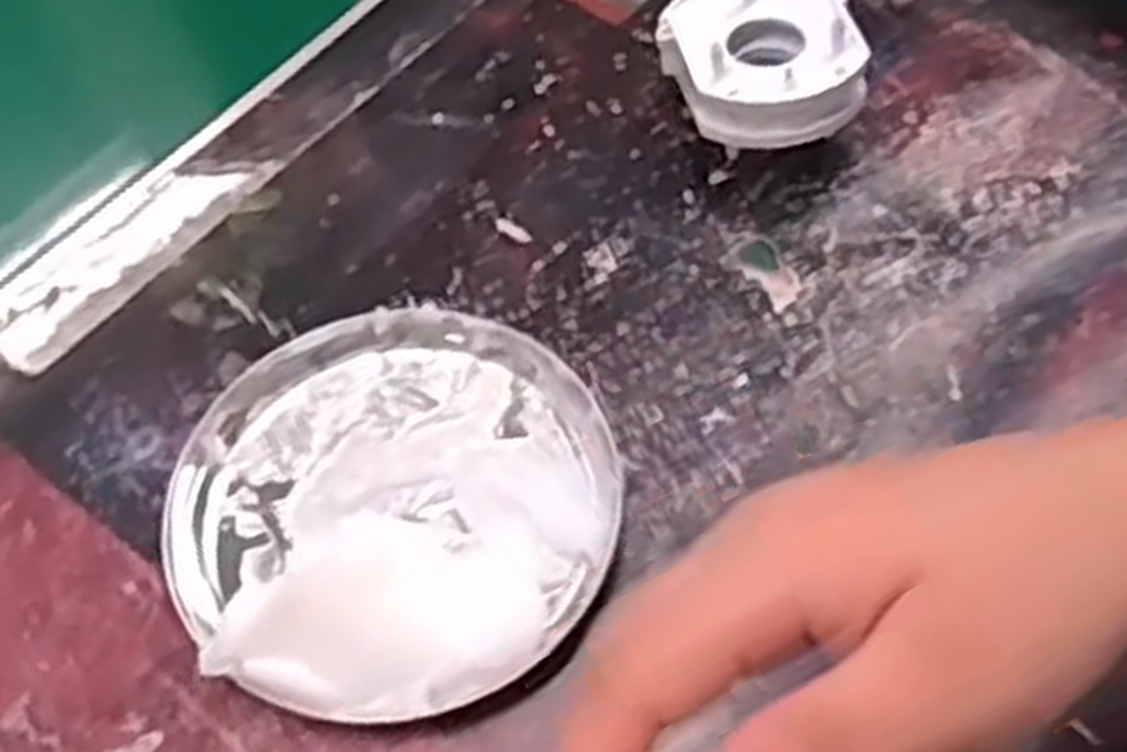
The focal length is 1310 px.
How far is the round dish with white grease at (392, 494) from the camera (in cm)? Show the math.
Edges: (163, 517), (623, 517)
Actual size ≈ 13.3 cm
Size in pixels = 623 - 163 = 460 px
Depth = focal length * actual size / size in pixels = 1310 * 13.3 / 460 = 37.9 cm
